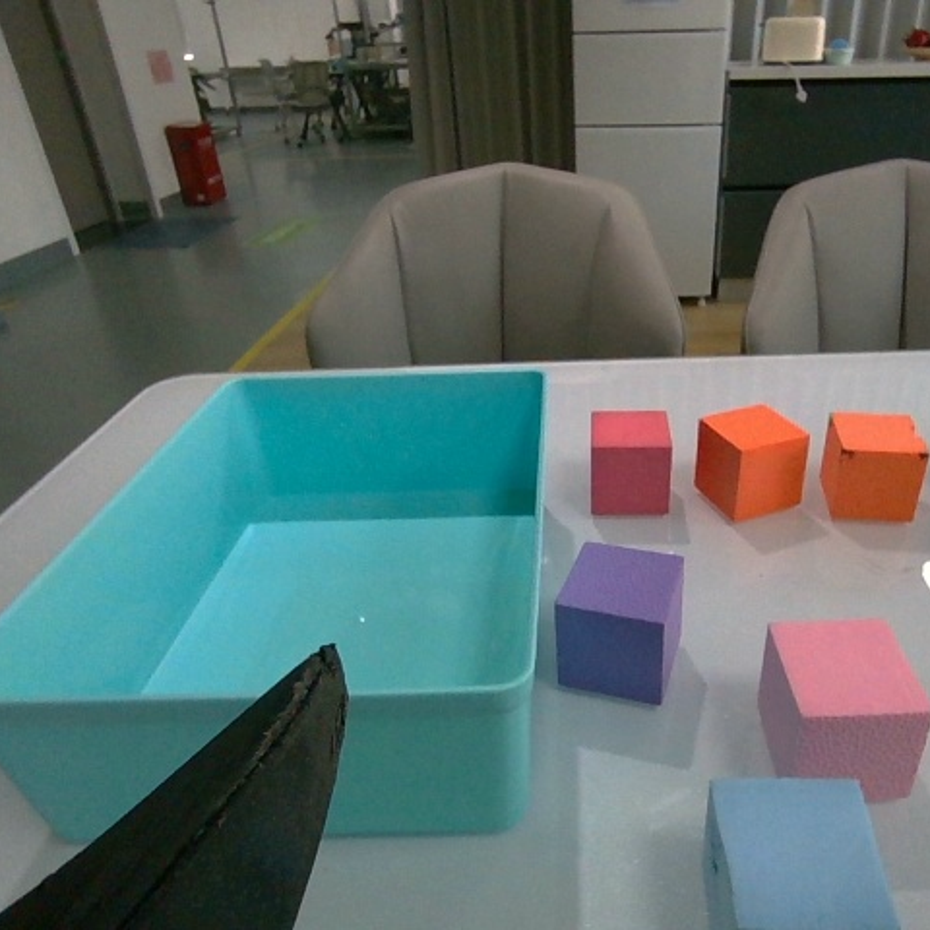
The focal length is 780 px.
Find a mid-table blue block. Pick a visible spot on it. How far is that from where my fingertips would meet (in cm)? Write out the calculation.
Where the fingertips would meet: at (637, 639), depth ~ 10.2 cm
Mid-table blue block: at (791, 857), depth ~ 27.6 cm
Ahead = object depth - fingertip depth = 27.6 - 10.2 = 17.4 cm
Right of the fingertips ~ 7.1 cm
Down from the fingertips ~ 11.6 cm
Distance = sqrt(ahead**2 + right**2 + down**2) = sqrt(17.4**2 + 7.1**2 + 11.6**2) = 22.1 cm
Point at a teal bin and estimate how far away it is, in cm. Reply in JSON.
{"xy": [357, 512], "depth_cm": 59.5}
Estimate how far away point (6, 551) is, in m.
0.57
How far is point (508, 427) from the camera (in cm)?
58.9
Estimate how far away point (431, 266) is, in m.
1.04
